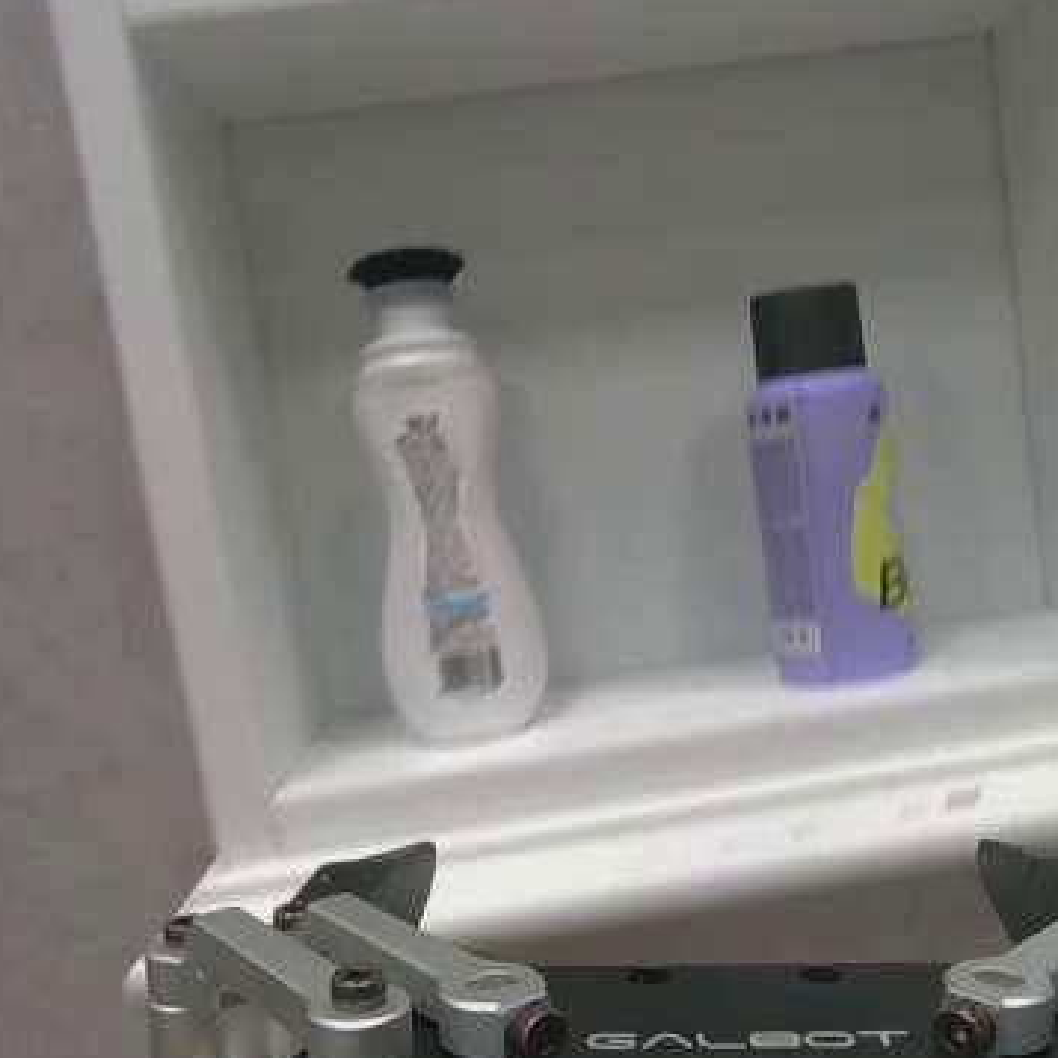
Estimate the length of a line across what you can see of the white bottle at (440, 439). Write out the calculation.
True span ≈ 14.5 cm
Edges: (418, 249), (475, 738)
Apparent span = √((475 - 418)² + (738 - 249)²) = 492 px
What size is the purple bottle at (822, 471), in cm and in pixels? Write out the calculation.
True span ≈ 11.7 cm
Edges: (798, 288), (850, 678)
Apparent span = √((850 - 798)² + (678 - 288)²) = 393 px
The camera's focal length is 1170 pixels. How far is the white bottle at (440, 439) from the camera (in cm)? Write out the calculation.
Distance = focal length × true span / apparent span = 1170 × 14.5 / 492 = 34.5 cm
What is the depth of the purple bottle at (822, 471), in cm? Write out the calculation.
Distance = focal length × true span / apparent span = 1170 × 11.7 / 393 = 34.8 cm
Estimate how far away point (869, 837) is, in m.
0.307
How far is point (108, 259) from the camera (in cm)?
30.2
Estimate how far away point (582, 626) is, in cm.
41.0
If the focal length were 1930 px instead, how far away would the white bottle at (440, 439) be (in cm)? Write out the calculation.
Distance = focal length × true span / apparent span = 1930 × 14.5 / 492 = 56.9 cm
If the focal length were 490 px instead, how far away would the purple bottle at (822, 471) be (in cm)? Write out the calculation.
Distance = focal length × true span / apparent span = 490 × 11.7 / 393 = 14.6 cm
